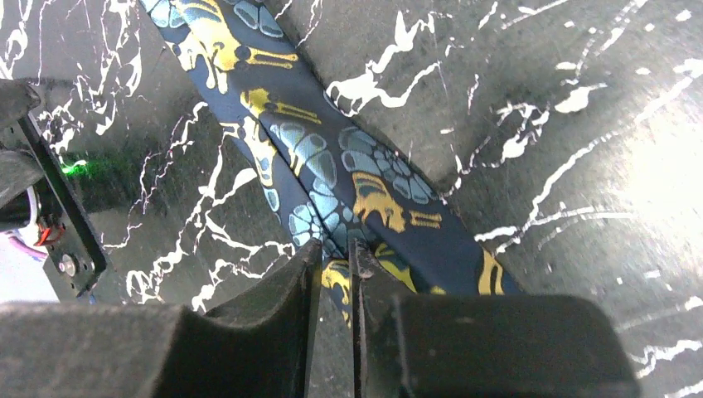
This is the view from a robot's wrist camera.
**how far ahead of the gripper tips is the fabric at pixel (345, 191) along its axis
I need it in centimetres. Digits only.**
0.9

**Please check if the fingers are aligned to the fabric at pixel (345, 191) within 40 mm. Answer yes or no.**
Yes.

